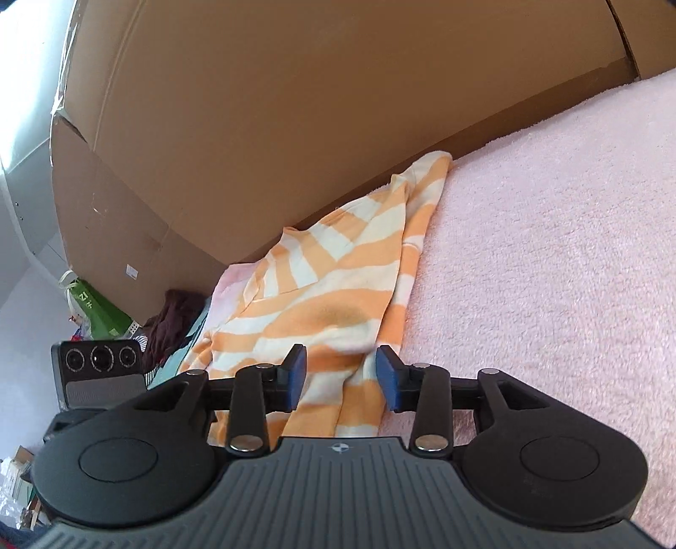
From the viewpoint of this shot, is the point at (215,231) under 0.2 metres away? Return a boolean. False
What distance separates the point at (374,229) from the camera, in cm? ~23.4 centimetres.
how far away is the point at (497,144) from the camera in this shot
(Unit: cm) ~23.3 centimetres.
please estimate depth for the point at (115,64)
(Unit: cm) ~25.2 centimetres.
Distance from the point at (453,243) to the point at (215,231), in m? ~0.393 metres.
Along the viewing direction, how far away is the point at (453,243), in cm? ~19.0 centimetres.
